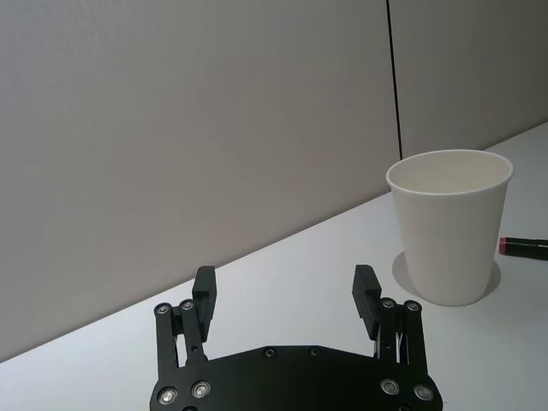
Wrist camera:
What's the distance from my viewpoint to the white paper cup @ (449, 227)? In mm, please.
About 239 millimeters
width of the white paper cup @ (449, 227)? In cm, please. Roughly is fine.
About 8 centimeters
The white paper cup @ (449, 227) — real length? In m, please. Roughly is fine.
About 0.13 meters
